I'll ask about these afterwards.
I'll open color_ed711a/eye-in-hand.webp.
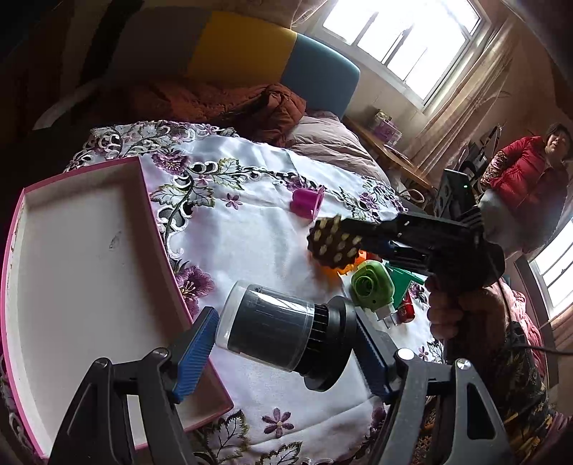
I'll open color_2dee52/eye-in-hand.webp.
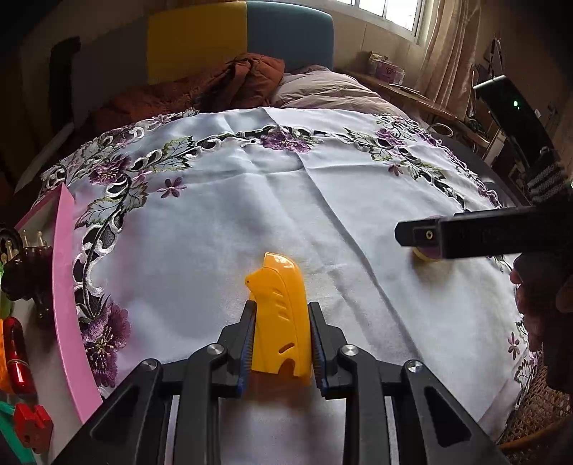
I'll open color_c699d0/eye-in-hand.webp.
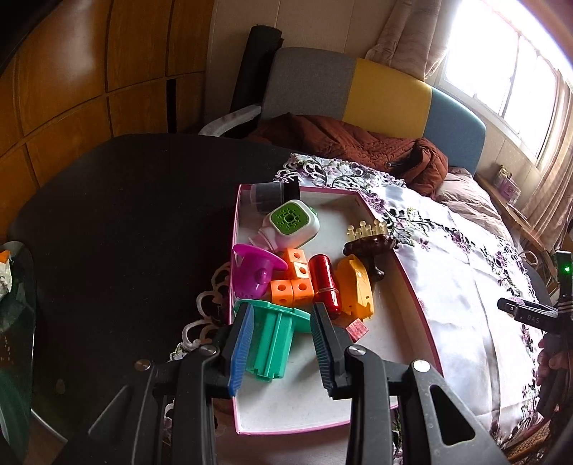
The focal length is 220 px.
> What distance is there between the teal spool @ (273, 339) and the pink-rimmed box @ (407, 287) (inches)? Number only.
6.4
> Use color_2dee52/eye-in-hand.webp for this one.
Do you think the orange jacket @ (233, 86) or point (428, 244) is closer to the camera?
point (428, 244)
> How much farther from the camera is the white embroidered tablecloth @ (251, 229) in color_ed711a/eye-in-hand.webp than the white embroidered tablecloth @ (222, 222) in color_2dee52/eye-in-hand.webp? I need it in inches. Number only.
4.4
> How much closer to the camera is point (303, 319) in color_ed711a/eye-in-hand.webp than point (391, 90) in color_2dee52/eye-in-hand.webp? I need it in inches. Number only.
21.6
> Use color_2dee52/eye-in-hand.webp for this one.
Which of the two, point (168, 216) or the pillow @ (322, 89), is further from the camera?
pillow @ (322, 89)
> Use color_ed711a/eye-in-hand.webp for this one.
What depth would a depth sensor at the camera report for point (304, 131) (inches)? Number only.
26.3
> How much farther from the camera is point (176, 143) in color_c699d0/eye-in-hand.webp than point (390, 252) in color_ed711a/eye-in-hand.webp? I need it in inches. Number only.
9.3
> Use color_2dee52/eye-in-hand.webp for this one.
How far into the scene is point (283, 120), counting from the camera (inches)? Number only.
11.4
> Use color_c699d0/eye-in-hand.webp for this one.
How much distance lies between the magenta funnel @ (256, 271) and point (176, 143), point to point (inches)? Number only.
18.4
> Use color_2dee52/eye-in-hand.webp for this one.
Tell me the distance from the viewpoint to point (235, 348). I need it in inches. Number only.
3.0
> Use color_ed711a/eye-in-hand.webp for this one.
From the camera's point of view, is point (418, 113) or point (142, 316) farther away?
point (418, 113)
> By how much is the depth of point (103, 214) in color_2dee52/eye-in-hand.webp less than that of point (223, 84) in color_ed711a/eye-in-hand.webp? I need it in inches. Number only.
19.2
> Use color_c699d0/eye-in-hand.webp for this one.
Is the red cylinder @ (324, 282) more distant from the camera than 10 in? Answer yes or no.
no
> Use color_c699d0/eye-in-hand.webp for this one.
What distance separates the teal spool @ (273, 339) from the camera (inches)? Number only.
6.1
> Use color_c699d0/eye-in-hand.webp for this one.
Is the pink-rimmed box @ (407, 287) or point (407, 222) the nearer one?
pink-rimmed box @ (407, 287)
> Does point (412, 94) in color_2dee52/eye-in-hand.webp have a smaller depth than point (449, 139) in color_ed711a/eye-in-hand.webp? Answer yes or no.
yes
